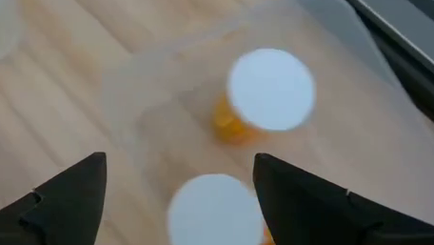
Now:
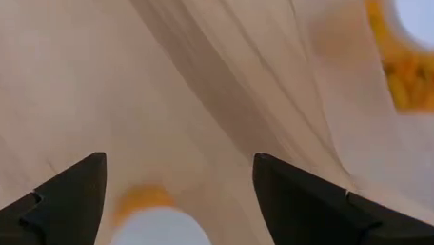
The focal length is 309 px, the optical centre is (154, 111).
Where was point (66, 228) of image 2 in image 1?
on the gripper
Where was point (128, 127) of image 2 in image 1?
out of view
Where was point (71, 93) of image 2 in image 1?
out of view
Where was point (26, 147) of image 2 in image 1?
out of view
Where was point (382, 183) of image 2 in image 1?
out of view
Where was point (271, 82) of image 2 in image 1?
out of view
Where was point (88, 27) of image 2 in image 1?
out of view
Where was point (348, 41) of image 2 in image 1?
hidden
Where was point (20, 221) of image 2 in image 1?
on the gripper
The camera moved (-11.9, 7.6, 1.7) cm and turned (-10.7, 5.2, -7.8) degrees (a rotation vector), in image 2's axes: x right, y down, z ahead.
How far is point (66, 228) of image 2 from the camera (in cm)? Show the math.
In image 1: it moves with the camera, so can't triangulate
Depth by eye ≈ 7.0 cm
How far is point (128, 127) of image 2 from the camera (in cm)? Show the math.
In image 1: out of view, so can't triangulate
Depth by eye ≈ 18.8 cm
